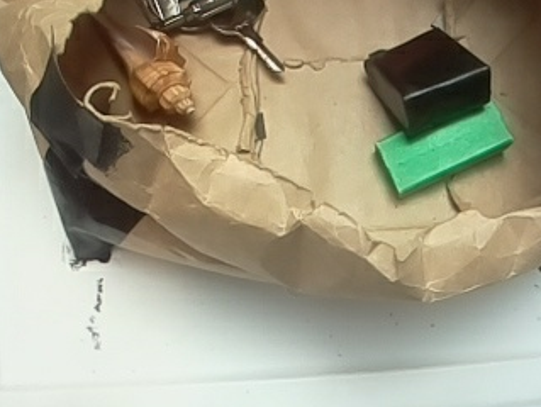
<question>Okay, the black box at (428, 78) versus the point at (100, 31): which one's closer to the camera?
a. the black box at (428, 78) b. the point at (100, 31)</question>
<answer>a</answer>
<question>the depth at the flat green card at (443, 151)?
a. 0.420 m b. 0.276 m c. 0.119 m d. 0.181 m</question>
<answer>b</answer>
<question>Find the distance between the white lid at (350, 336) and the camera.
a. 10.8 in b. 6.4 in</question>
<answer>a</answer>
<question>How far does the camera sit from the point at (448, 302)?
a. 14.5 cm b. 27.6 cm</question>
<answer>b</answer>
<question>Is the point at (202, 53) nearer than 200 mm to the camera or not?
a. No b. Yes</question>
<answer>a</answer>
